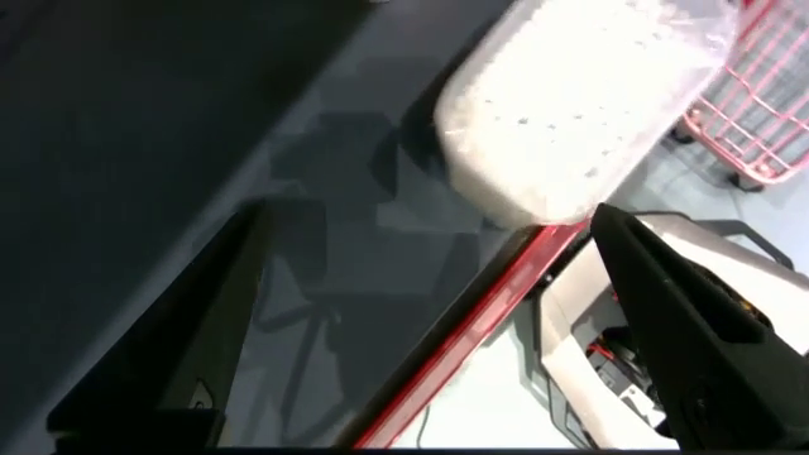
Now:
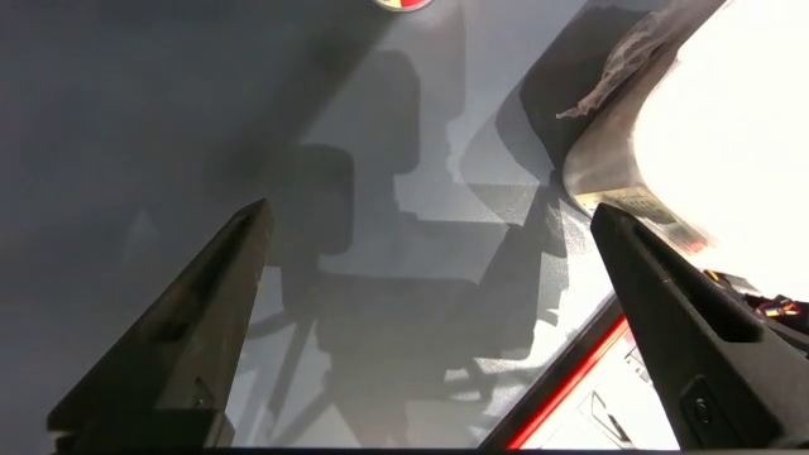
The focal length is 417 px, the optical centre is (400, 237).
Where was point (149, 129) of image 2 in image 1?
[167, 110]
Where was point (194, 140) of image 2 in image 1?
[202, 119]
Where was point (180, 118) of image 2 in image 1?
[192, 102]
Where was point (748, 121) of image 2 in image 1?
[546, 72]
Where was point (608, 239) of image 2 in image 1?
on the gripper
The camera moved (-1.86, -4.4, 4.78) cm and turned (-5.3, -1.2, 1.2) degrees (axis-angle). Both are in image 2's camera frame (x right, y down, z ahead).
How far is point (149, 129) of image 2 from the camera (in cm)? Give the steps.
Match in image 1: (167, 110)
Lens distortion: small
Without the rotation = (167, 110) rotated by (5.3, 1.2, -1.2) degrees = (168, 73)
Disparity in y = 73 − 129 = -56 px
Pixels from centre = 73 − 237 = -164 px
Depth = (focal length × move down − pixels from centre × move ahead) ÷ disparity = (417 × (-4.4) − (-164) × 4.78) ÷ (-56) = (-1834.8 − (-783.92)) ÷ (-56) = -1050.88 ÷ (-56) = 18.8 cm
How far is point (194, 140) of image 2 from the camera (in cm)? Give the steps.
Match in image 1: (202, 119)
Lens distortion: small
Without the rotation = (202, 119) rotated by (5.3, 1.2, -1.2) degrees = (204, 82)
Disparity in y = 82 − 140 = -58 px
Pixels from centre = 82 − 237 = -155 px
Depth = (focal length × move down − pixels from centre × move ahead) ÷ disparity = (417 × (-4.4) − (-155) × 4.78) ÷ (-58) = (-1834.8 − (-740.9)) ÷ (-58) = -1093.9 ÷ (-58) = 18.9 cm
